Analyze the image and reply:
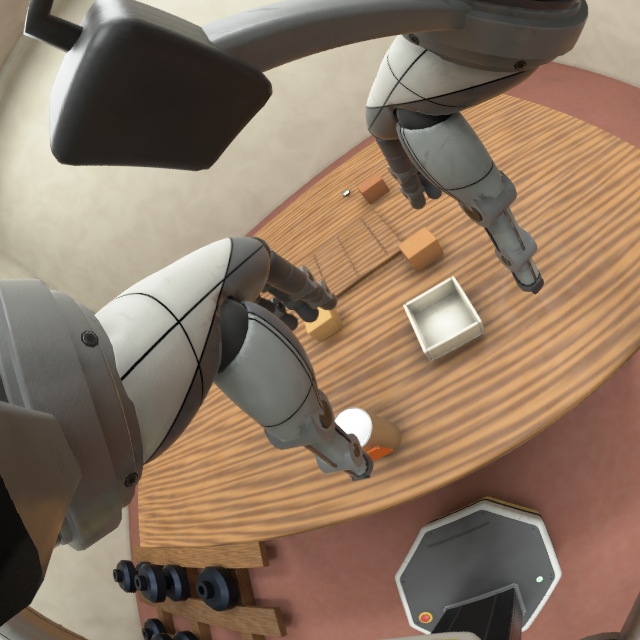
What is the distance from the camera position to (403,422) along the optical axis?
46.5cm

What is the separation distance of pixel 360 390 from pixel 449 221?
1.401 ft

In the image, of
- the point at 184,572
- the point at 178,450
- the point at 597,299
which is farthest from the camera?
the point at 184,572

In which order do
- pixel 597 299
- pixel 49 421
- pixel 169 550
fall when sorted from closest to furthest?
pixel 49 421, pixel 597 299, pixel 169 550

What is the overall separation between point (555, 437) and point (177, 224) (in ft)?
12.23

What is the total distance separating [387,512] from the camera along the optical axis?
1067 mm

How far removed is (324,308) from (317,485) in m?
0.43

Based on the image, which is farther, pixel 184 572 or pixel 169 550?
pixel 169 550

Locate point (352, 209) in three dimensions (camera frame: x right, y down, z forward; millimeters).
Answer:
(99, -338, 844)

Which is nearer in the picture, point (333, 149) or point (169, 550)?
point (169, 550)

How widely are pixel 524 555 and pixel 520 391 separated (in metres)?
0.69

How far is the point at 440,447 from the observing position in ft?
1.33

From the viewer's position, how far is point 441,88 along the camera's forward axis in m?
0.07

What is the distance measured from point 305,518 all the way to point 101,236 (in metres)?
3.76

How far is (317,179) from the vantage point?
2934 millimetres

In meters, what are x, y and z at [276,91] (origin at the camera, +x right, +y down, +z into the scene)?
(-0.427, -2.245, 2.226)

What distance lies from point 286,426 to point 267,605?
1.88 m

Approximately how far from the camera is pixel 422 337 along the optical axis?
49.4 cm

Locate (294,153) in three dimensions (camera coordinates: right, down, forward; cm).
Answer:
(-27.3, -178.4, 276.6)

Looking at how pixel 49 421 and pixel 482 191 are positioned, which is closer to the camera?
pixel 49 421

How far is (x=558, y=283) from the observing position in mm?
387

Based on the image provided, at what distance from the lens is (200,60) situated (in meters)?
0.02

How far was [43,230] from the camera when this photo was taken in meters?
2.36
